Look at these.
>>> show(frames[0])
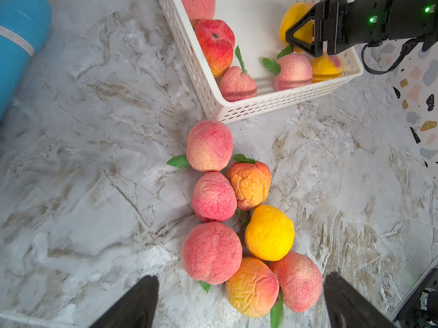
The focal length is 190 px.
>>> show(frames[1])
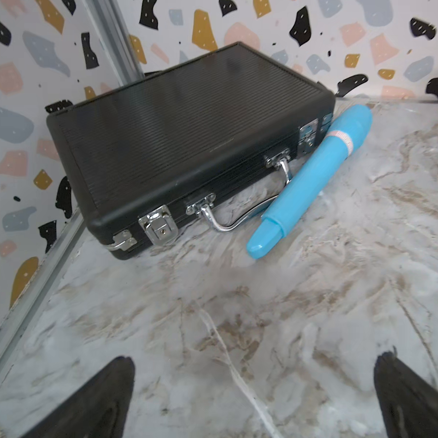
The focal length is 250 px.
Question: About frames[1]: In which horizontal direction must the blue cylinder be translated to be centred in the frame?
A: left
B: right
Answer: A: left

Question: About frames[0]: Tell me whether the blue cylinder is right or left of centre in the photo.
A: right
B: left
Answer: B: left

